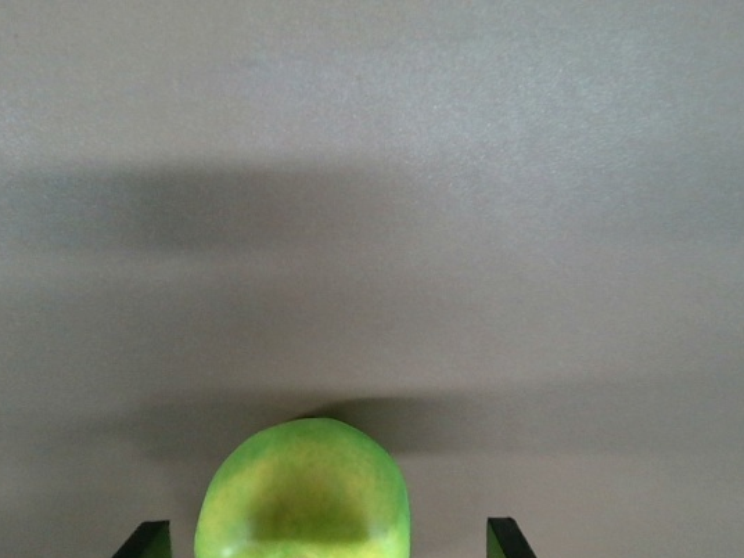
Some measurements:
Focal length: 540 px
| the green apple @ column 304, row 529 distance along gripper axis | 5 mm |
